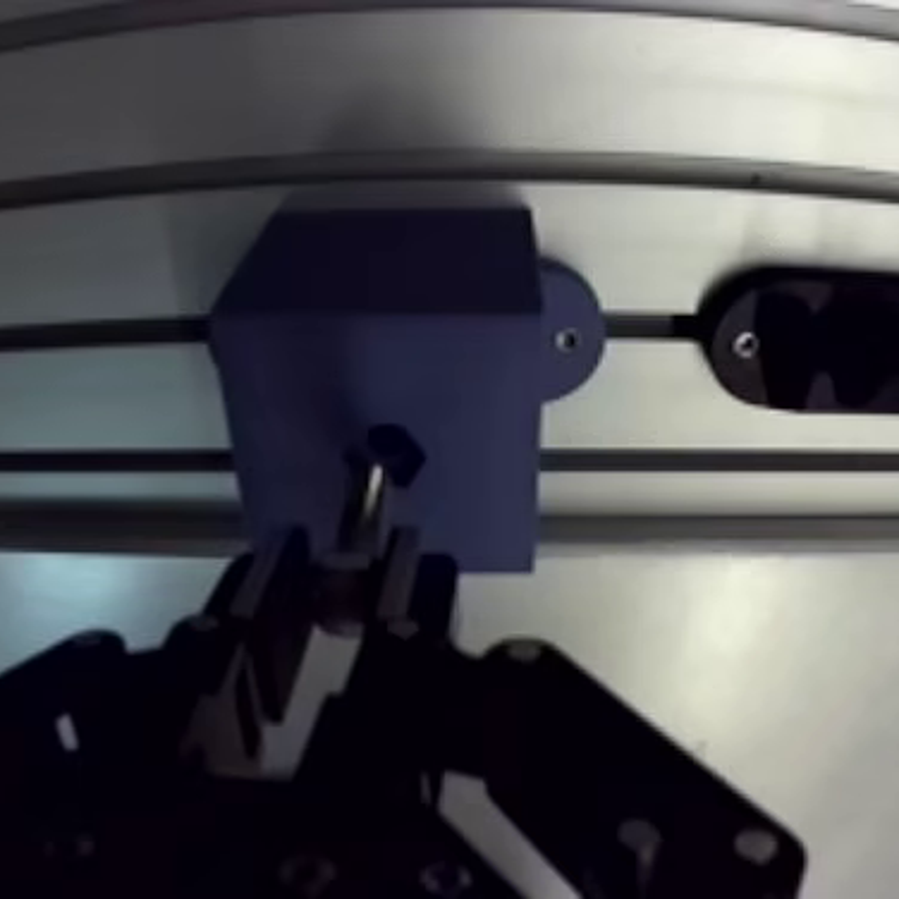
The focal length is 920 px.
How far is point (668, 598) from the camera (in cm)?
32.9
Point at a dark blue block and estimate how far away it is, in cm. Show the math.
Location: (374, 323)
Opposite edges: (223, 390), (541, 390)
Size in the image = 541 - 223 = 318 px
True size ~ 7.4 cm
Distance = focal length * true size / size in the image = 920 * 7.4 / 318 = 21.4 cm
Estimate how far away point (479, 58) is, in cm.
22.7
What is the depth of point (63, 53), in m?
0.22
